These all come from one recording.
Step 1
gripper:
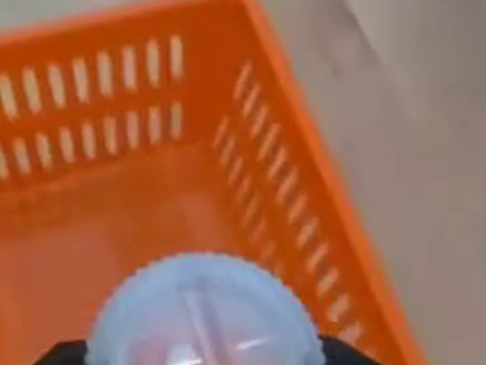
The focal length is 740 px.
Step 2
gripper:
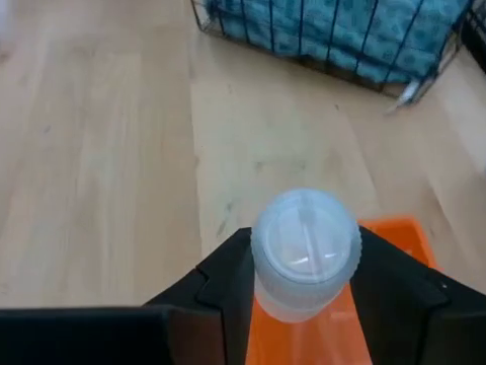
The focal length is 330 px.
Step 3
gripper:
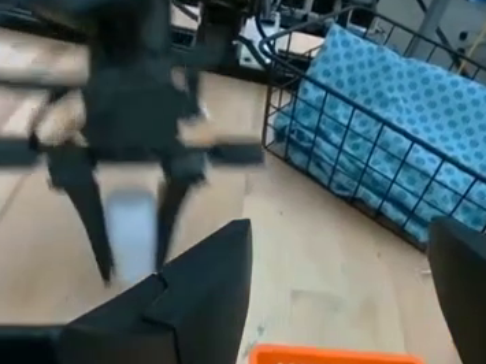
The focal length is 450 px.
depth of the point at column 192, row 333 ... 67 mm.
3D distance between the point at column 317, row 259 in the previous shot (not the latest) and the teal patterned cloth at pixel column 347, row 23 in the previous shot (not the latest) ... 256 mm.
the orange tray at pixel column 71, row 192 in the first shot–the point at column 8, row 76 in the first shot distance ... 48 mm.
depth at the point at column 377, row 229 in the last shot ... 431 mm.
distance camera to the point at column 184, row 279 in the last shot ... 75 mm.
